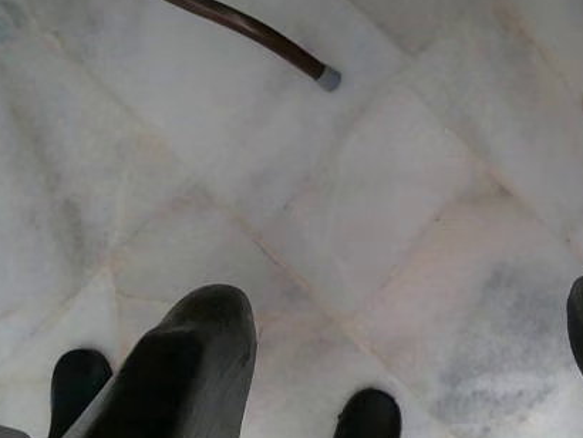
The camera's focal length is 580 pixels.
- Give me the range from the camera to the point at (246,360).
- about 104 mm
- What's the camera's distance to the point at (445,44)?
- about 708 mm
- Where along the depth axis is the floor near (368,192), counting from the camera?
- about 682 mm
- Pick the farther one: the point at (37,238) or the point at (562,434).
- the point at (37,238)
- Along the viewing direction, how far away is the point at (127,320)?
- about 685 mm
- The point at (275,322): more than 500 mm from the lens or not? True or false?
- true
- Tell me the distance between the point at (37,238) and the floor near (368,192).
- about 400 mm
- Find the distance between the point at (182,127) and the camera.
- about 728 mm
